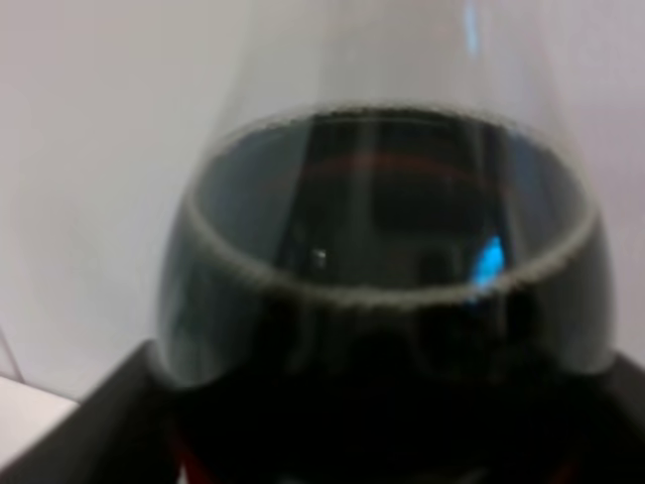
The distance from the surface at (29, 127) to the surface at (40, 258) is 6 cm.
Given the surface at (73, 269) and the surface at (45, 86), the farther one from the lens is the surface at (73, 269).
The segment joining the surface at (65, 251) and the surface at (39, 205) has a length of 2 cm.
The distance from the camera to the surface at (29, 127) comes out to 19 cm.
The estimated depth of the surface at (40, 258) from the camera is 23 cm.
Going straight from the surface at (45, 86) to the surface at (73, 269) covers 8 cm.
